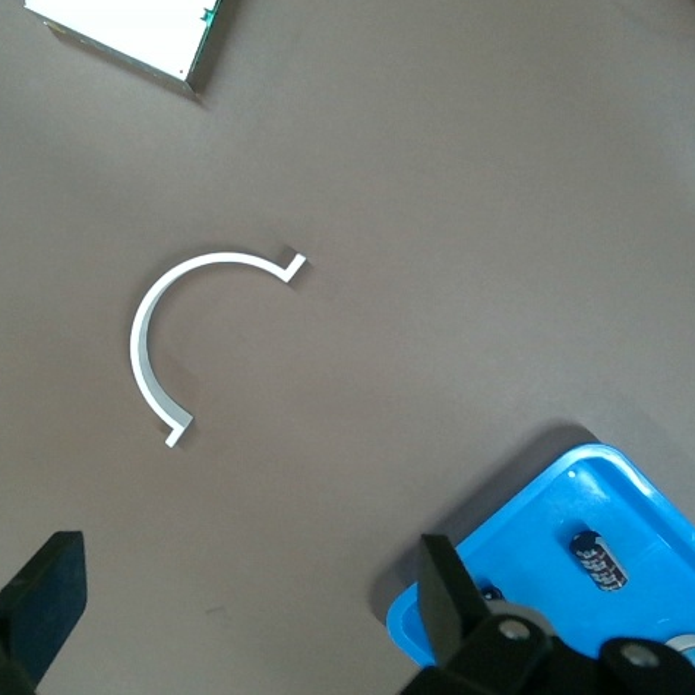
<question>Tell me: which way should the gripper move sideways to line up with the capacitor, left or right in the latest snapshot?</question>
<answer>Right.</answer>
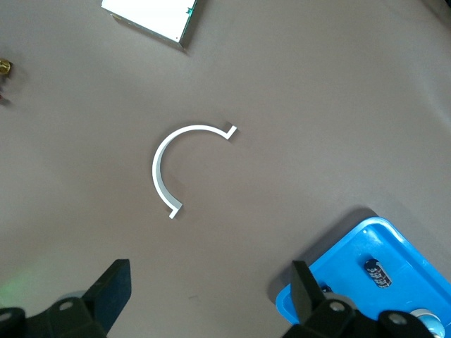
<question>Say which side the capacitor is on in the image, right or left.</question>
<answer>Right.</answer>
